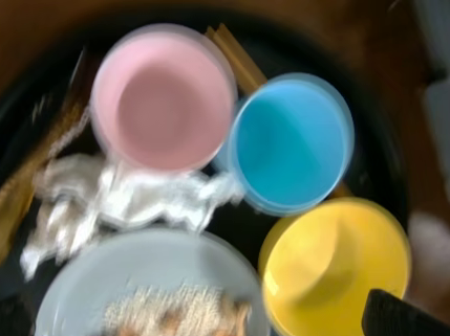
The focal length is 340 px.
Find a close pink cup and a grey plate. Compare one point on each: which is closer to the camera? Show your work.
Close pink cup: at (164, 85), depth ≈ 24.7 cm
Grey plate: at (156, 258), depth ≈ 27.5 cm
Comparison: 24.7 < 27.5
Closer: close pink cup
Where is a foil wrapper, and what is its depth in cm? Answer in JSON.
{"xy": [101, 195], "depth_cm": 23.0}
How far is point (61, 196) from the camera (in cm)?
23.7
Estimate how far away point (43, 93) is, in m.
0.248
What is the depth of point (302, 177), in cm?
22.4
